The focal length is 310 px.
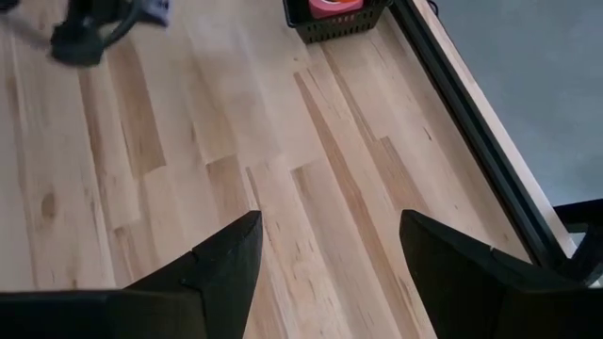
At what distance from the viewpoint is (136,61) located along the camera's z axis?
401mm

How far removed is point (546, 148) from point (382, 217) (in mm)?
1143

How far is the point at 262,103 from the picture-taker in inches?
14.31

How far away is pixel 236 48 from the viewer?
0.387 meters

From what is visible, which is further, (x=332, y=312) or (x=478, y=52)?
(x=478, y=52)

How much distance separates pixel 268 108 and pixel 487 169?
245 millimetres

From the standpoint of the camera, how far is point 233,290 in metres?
0.074

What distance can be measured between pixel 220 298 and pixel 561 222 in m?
0.337

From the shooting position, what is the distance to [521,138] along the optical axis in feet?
3.715

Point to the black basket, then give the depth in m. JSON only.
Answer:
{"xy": [334, 24], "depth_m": 0.336}

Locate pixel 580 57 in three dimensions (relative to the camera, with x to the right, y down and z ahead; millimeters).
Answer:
(1079, -440, 1186)

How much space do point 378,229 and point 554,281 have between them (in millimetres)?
256

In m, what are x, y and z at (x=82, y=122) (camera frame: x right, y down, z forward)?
(-0.288, -0.060, 0.387)

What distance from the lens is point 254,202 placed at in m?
0.334

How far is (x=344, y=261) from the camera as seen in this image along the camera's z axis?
30.8 centimetres

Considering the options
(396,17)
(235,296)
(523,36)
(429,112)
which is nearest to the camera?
(235,296)

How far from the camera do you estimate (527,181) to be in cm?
29.9

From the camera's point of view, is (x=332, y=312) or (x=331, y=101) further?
(x=331, y=101)
